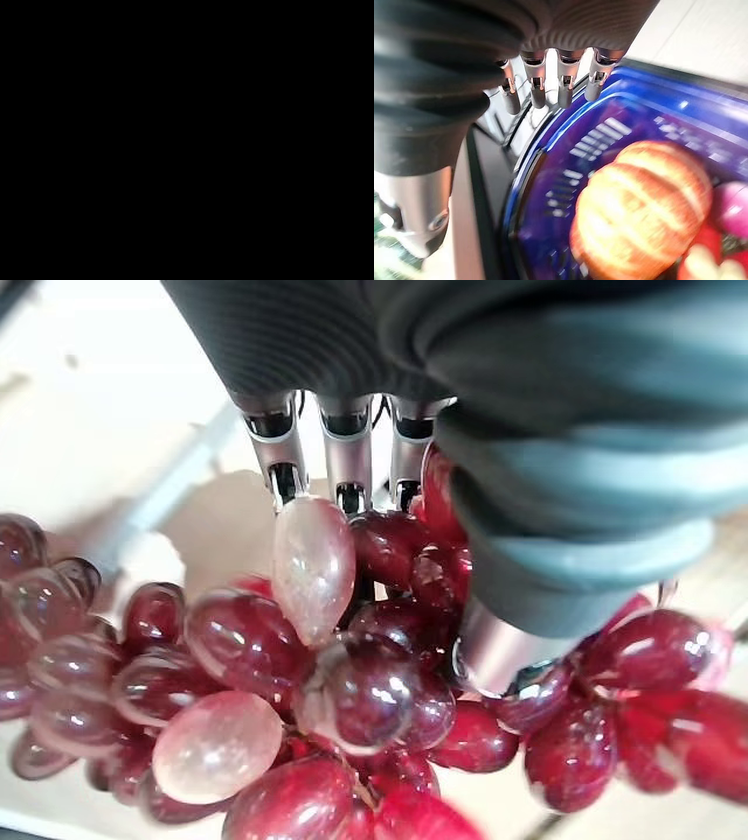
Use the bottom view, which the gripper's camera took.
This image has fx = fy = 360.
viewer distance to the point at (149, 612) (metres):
0.100
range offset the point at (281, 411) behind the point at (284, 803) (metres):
0.029
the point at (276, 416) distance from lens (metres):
0.106
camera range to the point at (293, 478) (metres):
0.131
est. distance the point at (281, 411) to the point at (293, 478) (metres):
0.028
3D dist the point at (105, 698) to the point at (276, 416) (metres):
0.085
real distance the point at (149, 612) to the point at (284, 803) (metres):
0.062
